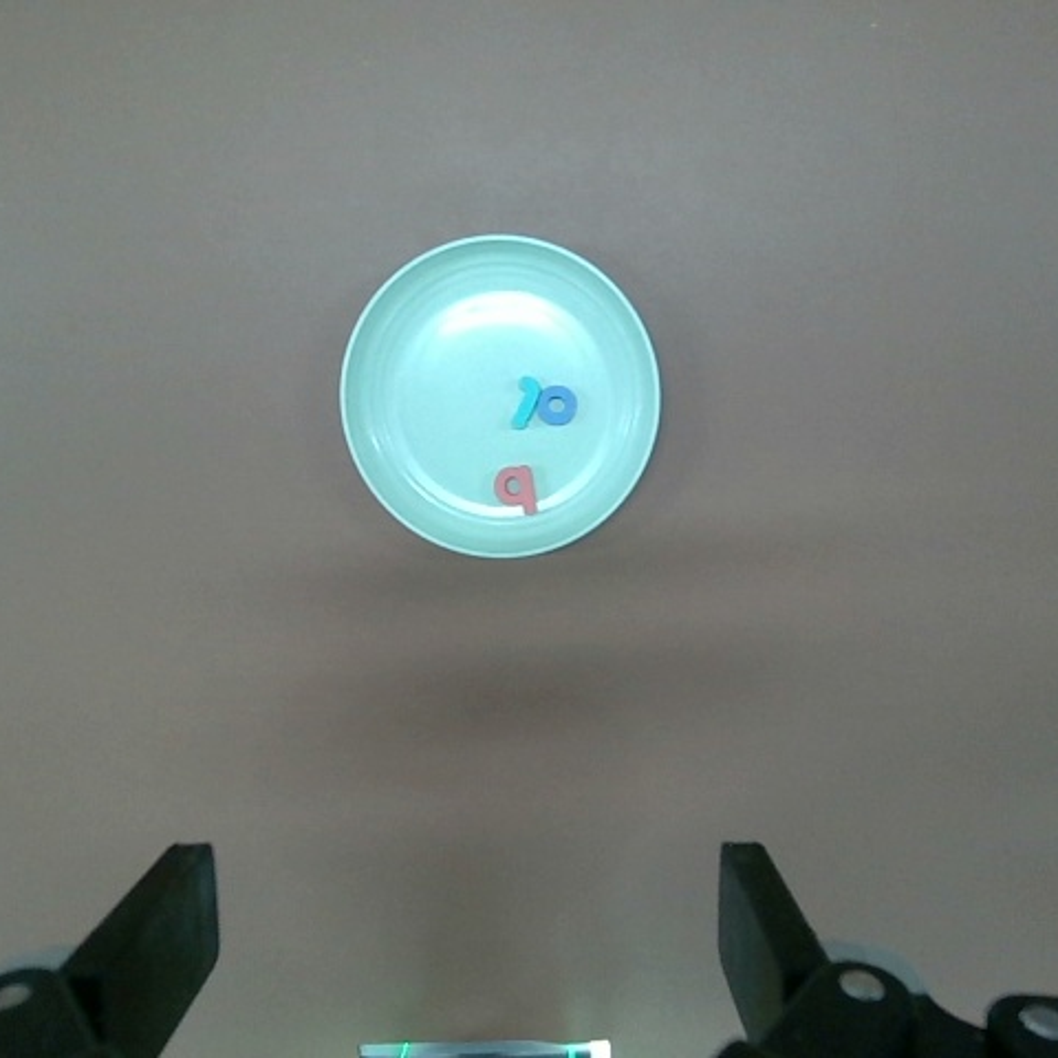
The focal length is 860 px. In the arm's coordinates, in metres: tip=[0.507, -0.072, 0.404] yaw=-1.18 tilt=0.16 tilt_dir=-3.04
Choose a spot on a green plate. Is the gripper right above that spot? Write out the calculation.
Green plate: pixel (501, 380)
Where the gripper would land: (538, 482)
Gap right in the image ~ -0.023 m
Gap up in the image ~ 0.066 m
Image right, in the arm's axes = (cos(yaw), sin(yaw)) = (cos(-1.18), sin(-1.18)) = (0.381, -0.925)
Image up, in the arm's axes = (-sin(yaw), cos(yaw)) = (0.925, 0.381)
Move = gap right * image right + gap up * image up = -0.023 * (0.381, -0.925) + 0.066 * (0.925, 0.381) = (0.052, 0.046) m
Target = tip + move = (0.507, -0.072) + (0.052, 0.046) = (0.559, -0.026) m
Length of the move = sqrt(0.052**2 + 0.046**2) = 0.069 m
Lined up (within 0.02 m)? 0.069 >= 0.02, so no
